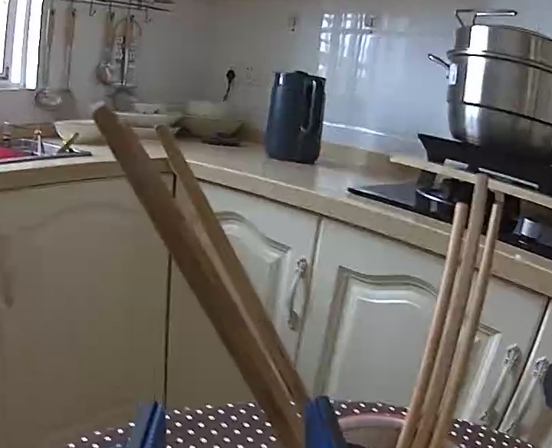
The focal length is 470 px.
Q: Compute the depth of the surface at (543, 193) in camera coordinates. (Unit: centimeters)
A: 71.4 cm.
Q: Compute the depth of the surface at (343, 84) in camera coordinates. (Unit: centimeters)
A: 143.9 cm.
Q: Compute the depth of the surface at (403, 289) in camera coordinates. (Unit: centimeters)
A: 73.8 cm.
